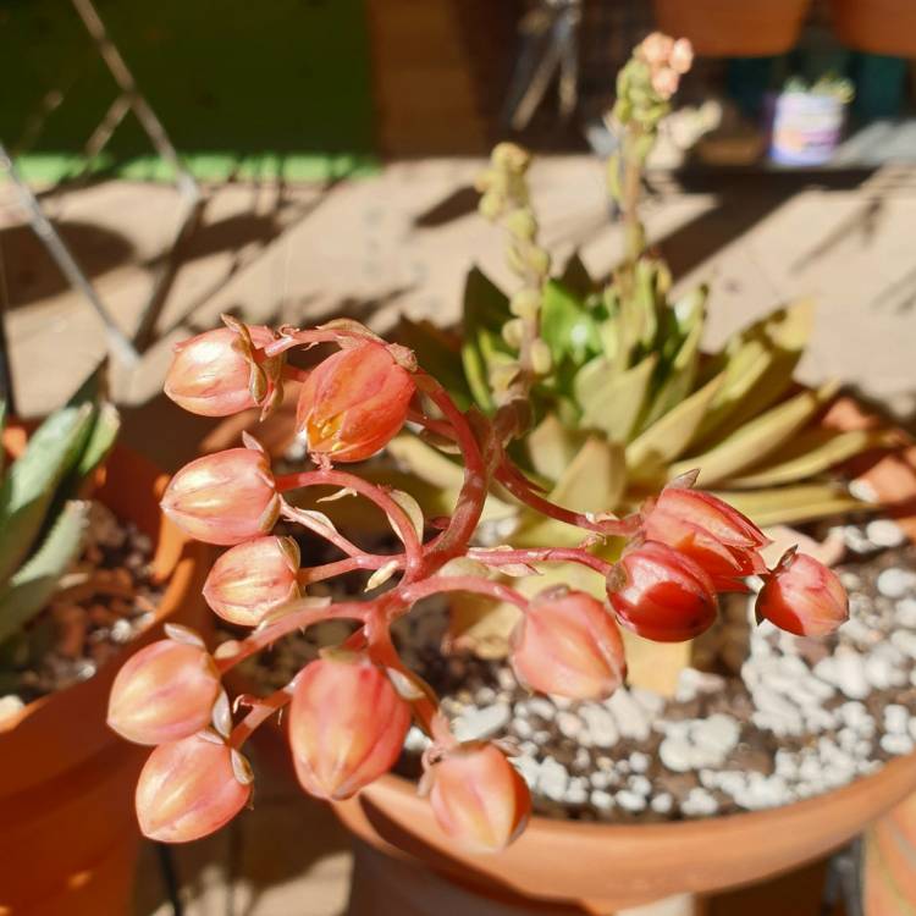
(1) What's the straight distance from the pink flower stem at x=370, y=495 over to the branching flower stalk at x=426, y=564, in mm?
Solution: 11 mm.
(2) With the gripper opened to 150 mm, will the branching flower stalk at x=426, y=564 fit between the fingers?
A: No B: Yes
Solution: B
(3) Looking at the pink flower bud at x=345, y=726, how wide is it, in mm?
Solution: 12 mm.
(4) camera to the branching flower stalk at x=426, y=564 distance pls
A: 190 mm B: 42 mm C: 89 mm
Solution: A
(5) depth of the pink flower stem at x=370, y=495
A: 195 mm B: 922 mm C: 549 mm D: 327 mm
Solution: A
